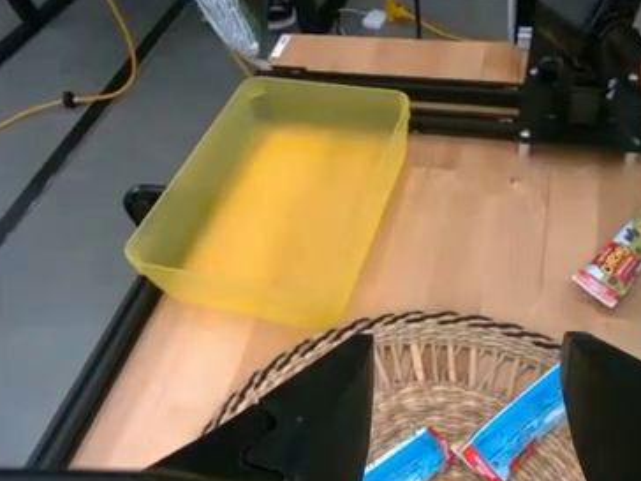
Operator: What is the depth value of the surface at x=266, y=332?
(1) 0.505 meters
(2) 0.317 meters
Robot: 1
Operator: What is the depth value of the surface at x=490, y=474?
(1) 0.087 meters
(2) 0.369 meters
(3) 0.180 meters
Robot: 2
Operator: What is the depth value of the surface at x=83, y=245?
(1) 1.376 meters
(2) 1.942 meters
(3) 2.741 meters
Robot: 2
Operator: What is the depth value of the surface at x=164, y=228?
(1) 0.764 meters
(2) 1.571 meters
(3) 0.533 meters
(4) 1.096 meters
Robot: 3
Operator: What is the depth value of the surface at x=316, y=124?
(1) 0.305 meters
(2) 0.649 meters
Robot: 2
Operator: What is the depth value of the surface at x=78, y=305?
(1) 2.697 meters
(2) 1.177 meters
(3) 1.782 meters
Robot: 3
